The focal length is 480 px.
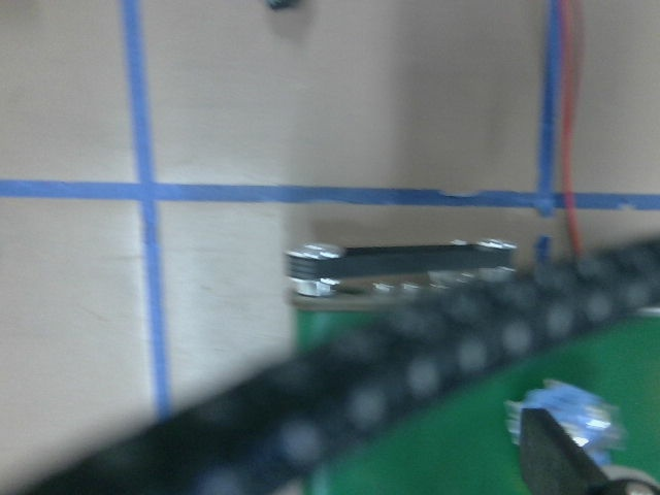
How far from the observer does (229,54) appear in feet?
0.891

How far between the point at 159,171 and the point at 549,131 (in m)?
0.234

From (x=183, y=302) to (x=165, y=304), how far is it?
0.011 m

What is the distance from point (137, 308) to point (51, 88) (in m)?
0.138

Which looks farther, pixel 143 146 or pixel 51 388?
pixel 51 388

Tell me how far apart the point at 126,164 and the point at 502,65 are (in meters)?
0.228

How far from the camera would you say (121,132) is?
0.277 meters

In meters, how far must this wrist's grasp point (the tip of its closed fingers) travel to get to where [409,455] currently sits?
0.138

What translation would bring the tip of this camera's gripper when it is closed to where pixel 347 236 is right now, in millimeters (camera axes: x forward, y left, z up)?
(134, 4, 65)

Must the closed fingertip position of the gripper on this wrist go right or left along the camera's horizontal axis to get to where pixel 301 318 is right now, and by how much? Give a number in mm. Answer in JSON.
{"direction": "left", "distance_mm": 29}

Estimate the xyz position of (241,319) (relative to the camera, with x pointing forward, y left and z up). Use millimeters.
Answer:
(301, 59, -46)

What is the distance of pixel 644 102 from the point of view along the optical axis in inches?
11.28

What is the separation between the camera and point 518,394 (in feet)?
0.900

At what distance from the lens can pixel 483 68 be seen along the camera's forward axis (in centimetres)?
27.9

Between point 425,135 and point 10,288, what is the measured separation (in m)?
0.269

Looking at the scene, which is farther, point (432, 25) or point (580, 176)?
point (580, 176)

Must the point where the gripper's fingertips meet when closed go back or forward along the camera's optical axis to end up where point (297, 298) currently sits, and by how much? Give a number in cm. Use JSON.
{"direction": "forward", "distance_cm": 7.8}

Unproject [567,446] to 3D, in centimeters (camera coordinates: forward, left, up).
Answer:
(12.0, -5.9, -5.0)

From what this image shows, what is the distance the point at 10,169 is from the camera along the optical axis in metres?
0.279

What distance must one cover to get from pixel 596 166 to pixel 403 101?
12.6 cm

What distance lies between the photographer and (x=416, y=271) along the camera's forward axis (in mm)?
248

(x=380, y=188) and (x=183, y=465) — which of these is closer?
(x=183, y=465)

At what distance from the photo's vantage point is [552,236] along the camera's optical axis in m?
0.299

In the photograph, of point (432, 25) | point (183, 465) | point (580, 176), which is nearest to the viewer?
point (183, 465)

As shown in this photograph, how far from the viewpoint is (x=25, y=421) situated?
0.309 metres

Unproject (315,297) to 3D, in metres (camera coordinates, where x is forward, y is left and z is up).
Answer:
(0.236, 0.010, -0.025)

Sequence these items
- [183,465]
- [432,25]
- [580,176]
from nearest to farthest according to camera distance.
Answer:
[183,465], [432,25], [580,176]
